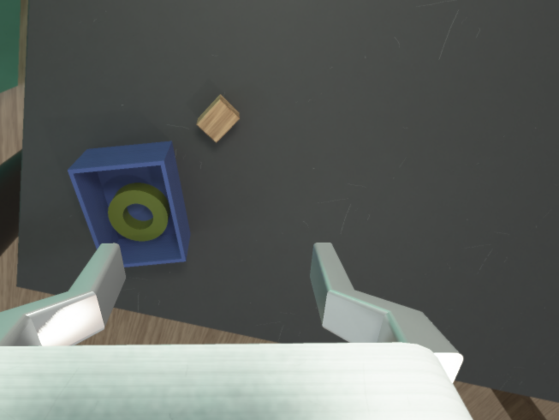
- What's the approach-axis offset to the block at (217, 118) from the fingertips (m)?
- approximately 0.226 m
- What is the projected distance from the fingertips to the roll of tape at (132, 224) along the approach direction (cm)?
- approximately 23.3 cm
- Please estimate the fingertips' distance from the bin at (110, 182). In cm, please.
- approximately 28.6 cm
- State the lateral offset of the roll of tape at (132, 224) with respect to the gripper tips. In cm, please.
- 11.2 cm to the left
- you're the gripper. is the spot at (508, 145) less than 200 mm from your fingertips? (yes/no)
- no
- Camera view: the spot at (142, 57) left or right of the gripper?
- left
